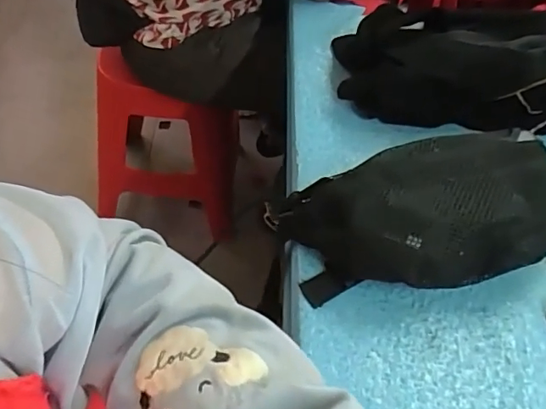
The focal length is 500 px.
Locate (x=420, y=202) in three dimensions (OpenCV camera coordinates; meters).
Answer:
(0.120, -0.003, 0.422)

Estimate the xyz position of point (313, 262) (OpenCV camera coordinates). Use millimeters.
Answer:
(35, 50, 472)

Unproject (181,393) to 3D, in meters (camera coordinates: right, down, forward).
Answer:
(-0.048, 0.095, 0.270)

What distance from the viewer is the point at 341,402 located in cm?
25.7

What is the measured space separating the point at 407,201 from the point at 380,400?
0.153 meters

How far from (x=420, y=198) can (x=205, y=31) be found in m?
0.527

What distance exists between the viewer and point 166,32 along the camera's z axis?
78.6 cm

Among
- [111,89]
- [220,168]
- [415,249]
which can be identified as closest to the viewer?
[415,249]

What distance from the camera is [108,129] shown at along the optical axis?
1022 millimetres

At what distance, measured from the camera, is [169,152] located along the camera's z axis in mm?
1521

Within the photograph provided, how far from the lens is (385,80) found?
56.5cm

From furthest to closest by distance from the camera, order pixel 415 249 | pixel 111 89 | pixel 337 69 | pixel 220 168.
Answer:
pixel 220 168 → pixel 111 89 → pixel 337 69 → pixel 415 249

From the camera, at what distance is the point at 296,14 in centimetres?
72.7

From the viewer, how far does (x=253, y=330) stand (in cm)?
30.6

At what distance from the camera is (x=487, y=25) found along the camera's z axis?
586 mm

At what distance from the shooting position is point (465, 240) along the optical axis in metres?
0.413

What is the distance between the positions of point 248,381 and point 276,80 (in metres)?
0.617

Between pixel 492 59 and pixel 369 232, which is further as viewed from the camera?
pixel 492 59

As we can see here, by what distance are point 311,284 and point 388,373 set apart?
0.295 feet

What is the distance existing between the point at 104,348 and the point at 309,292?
0.652ft

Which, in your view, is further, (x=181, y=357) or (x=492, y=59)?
(x=492, y=59)

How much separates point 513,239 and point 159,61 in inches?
24.86

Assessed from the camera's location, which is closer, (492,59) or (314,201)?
(314,201)
